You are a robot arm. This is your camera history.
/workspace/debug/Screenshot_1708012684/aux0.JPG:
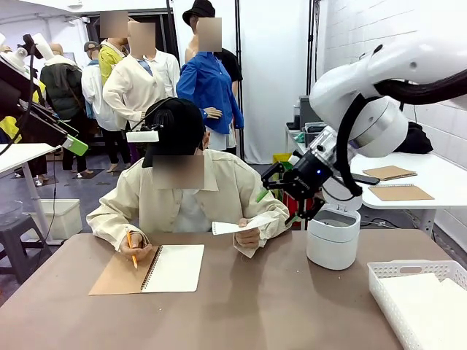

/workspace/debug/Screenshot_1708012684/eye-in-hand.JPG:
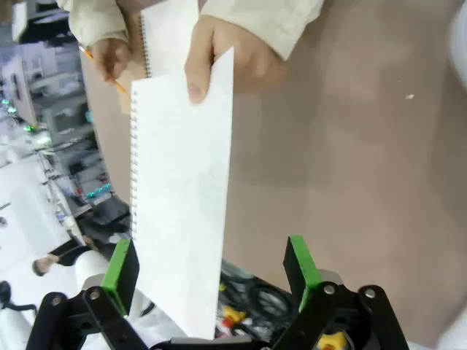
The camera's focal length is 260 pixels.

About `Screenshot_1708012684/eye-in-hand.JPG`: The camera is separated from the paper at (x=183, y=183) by 8.2 in.
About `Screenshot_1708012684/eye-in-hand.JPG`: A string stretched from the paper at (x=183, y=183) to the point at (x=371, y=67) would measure 8.5 in.
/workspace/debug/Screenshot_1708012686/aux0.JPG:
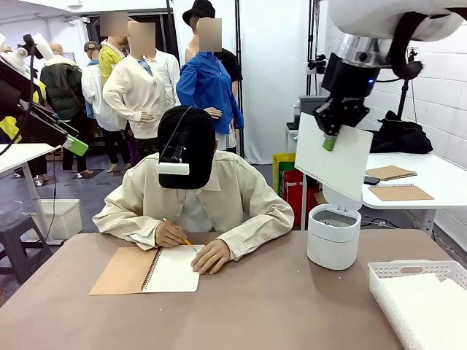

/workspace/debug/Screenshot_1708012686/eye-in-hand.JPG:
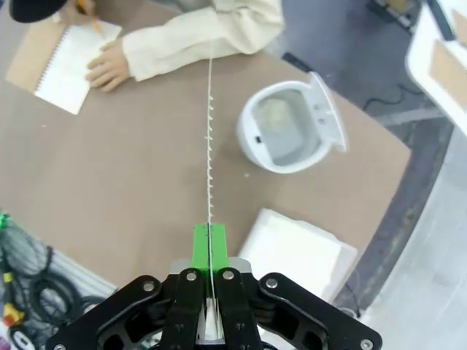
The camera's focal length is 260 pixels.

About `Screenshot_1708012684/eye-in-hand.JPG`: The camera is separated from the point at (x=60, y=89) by 79.7 in.
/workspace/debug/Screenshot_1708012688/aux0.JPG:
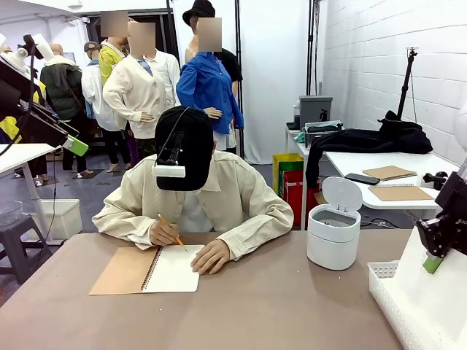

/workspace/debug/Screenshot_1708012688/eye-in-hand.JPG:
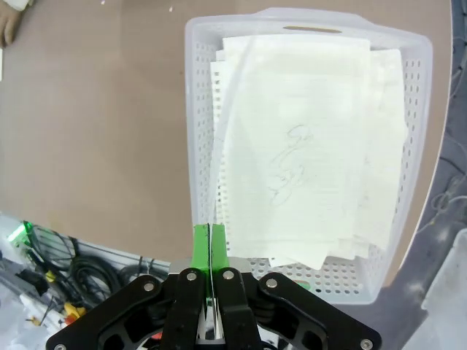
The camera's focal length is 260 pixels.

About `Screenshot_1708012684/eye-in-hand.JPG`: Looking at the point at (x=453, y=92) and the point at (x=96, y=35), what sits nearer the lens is the point at (x=453, y=92).
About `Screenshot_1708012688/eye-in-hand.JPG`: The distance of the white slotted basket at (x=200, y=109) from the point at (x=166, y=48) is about 4.3 in.
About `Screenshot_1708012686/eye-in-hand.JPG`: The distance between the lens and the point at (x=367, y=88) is 55.2 in.
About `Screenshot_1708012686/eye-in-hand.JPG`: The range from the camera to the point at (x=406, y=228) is 60.2 in.
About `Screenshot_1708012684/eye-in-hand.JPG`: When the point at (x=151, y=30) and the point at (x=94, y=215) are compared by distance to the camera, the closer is the point at (x=151, y=30).
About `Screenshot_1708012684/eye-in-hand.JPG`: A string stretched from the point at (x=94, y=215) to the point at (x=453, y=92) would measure 105.2 in.
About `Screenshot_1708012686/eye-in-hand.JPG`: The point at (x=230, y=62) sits 19.2 in from the camera.
